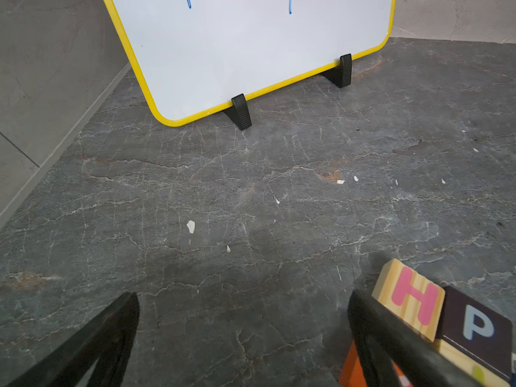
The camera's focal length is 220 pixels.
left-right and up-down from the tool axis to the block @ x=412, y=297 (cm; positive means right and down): (9.7, 2.3)
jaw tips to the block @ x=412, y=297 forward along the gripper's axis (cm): 2.1
